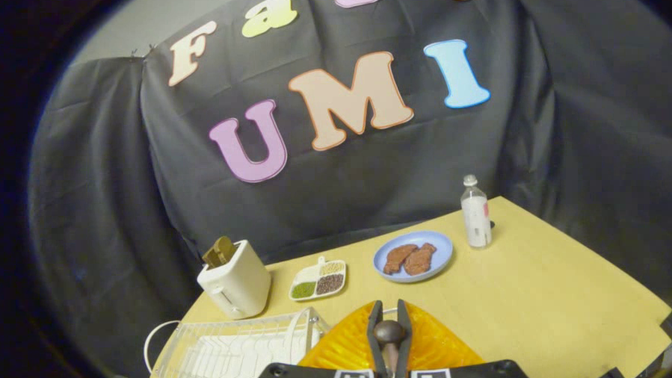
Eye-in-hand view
> Determine whether pixel (489, 64) is positioned farther from the camera than pixel (232, 305).
yep
> What's the z-distance of pixel (522, 261) from the camera in cm? Leave out the unit.
40
> Is pixel (344, 302) nearer the camera than pixel (453, 284), or is it the reverse?
pixel (453, 284)
> Need depth of pixel (580, 93) from the camera. Report lengths in cm. Leave out the unit.
47
